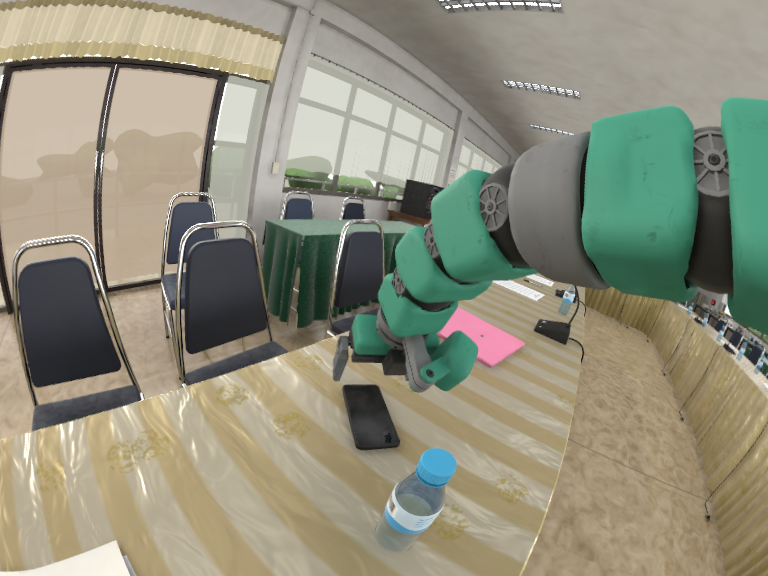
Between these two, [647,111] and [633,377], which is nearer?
[647,111]

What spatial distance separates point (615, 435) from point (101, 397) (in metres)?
2.717

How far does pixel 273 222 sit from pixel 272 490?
1.822m

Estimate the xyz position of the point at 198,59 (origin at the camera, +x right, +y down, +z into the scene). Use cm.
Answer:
(-153.1, -188.6, 160.4)

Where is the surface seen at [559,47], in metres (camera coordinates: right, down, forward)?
(1.833, -2.512, 2.003)

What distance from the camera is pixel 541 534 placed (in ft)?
2.765

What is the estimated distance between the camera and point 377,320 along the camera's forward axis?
0.369 metres

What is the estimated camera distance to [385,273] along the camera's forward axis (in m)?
2.436

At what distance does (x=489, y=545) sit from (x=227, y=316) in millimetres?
955

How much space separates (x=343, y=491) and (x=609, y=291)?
214.44 inches

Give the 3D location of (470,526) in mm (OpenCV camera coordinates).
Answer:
(118, 325, 303)

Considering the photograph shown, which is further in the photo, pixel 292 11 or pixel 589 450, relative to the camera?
pixel 292 11

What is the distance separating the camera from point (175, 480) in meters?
0.267

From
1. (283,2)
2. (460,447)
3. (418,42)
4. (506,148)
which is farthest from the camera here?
(506,148)

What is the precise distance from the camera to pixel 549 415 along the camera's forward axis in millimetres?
556

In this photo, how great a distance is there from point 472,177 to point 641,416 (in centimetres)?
280.2

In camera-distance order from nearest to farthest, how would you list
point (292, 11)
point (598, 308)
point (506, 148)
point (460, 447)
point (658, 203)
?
point (658, 203)
point (460, 447)
point (292, 11)
point (598, 308)
point (506, 148)

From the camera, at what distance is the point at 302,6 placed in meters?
1.941

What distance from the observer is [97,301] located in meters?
0.555

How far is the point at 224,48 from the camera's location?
66.95 inches

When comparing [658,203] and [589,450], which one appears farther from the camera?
[589,450]

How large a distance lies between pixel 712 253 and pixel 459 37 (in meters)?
3.871

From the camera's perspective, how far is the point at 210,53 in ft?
5.442
